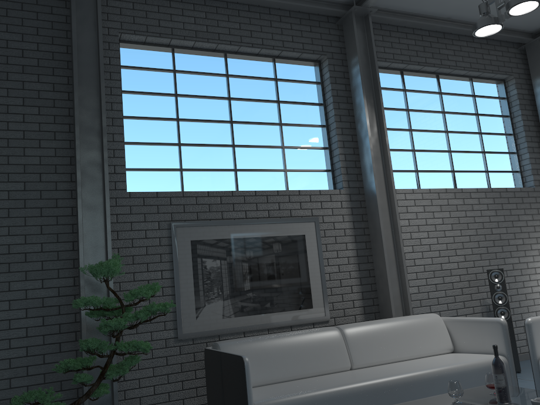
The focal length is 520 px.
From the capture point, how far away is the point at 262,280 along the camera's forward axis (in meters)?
4.83

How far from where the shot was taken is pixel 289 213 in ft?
16.7

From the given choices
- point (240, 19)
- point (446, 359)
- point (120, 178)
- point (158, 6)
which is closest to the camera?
point (446, 359)

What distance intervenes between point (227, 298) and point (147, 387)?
99 centimetres

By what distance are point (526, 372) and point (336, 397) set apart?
285cm

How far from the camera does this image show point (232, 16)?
207 inches

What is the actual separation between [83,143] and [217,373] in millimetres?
2110

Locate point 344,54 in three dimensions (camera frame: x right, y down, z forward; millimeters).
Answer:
(826, -1637, 5746)

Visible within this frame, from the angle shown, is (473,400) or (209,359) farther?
(209,359)

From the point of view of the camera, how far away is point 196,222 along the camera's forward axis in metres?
4.68

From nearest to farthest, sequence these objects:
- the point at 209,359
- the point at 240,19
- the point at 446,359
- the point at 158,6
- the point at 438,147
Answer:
the point at 209,359, the point at 446,359, the point at 158,6, the point at 240,19, the point at 438,147

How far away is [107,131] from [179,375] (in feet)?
7.15

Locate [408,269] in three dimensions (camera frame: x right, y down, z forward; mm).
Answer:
(1464, 705, 5528)

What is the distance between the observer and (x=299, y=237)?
5.07 metres

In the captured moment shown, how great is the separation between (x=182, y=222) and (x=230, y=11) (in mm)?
2239

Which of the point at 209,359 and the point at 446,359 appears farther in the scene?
the point at 446,359

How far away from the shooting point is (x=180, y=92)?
509 centimetres

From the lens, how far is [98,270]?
3.02m

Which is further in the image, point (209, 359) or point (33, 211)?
point (33, 211)

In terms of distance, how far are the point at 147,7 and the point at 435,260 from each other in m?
3.94

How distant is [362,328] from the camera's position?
4.33m

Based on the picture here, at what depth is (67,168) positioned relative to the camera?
4.34 metres

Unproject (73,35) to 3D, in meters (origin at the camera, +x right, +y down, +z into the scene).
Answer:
(-1.62, -1.38, 4.27)
